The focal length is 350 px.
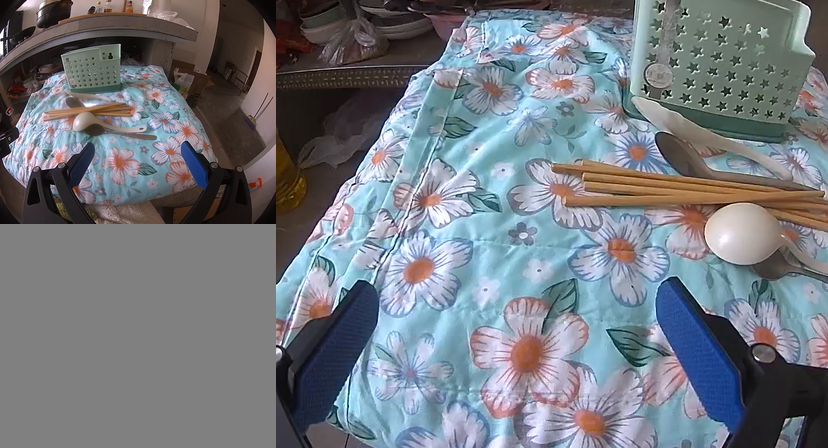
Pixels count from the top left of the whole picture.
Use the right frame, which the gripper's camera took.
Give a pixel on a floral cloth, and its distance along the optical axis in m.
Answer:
(516, 269), 0.215 m

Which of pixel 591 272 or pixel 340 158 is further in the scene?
pixel 340 158

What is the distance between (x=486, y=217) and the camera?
0.24m

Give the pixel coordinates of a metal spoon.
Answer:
(687, 159)

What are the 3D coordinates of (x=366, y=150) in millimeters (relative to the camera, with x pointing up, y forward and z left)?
(207, 886, 534)

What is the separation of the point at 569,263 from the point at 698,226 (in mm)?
102

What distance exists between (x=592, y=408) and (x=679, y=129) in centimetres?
22.8

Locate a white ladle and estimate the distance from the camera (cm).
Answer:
(743, 234), 21.9 cm

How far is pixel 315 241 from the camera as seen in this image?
0.727 ft

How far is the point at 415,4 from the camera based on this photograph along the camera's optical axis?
1.556ft

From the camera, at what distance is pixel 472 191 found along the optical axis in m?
0.25

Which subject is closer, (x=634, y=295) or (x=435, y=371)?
(x=435, y=371)

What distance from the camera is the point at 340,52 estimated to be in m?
0.60

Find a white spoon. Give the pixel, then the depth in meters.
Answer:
[677, 123], 0.277 meters

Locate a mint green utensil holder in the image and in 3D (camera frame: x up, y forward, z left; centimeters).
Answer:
(714, 53), at (13.8, 24.4, -14.1)

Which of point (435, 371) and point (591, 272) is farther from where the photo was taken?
point (591, 272)

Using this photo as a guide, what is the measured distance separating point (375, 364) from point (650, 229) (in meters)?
0.20

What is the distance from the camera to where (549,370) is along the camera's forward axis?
181 millimetres

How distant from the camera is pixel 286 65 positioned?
2.030ft

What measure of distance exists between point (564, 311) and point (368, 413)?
0.13 metres

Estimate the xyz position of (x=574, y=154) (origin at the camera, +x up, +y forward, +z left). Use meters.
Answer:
(0.056, 0.278, -0.019)

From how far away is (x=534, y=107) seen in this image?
291mm
